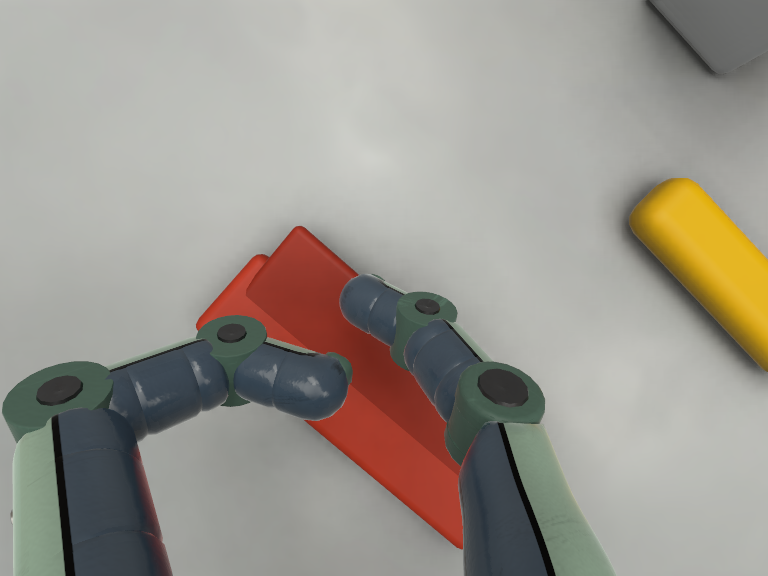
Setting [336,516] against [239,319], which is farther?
[336,516]

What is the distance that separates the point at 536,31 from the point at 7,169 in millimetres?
155

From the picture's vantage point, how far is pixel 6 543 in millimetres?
122

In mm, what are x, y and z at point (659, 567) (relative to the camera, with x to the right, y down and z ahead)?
(85, 87, 134)

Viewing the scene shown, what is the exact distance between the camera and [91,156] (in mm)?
121

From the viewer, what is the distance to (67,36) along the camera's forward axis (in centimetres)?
11.9

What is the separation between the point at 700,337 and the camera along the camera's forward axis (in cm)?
13.3

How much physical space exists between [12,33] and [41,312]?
0.252ft

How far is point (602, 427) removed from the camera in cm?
13.2

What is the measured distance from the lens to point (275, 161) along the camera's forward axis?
12.4 cm

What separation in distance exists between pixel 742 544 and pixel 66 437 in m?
0.183

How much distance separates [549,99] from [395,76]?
0.151 feet

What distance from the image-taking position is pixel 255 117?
0.404 ft

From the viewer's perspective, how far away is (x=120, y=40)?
0.120 metres

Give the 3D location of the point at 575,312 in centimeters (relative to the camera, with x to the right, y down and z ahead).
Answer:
(5.8, 0.7, 13.0)

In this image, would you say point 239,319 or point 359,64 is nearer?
point 239,319

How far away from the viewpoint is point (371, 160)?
0.412 ft

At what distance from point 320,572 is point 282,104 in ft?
0.448

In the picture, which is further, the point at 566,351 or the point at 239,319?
the point at 566,351

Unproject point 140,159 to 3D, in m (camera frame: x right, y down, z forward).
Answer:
(-0.068, -0.036, 0.122)

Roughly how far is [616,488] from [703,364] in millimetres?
47
